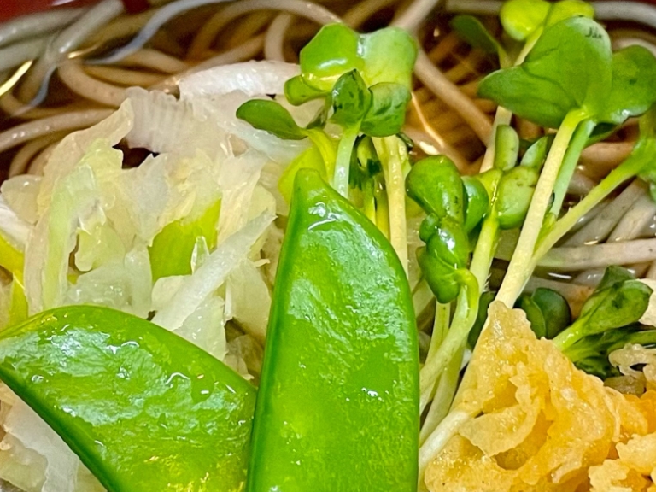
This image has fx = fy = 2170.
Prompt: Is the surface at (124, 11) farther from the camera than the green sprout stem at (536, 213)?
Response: Yes.

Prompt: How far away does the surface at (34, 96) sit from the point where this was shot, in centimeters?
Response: Roughly 26.0cm.

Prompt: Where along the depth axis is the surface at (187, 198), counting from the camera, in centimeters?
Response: Roughly 22.0cm.

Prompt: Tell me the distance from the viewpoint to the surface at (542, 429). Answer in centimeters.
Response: Roughly 20.6cm.

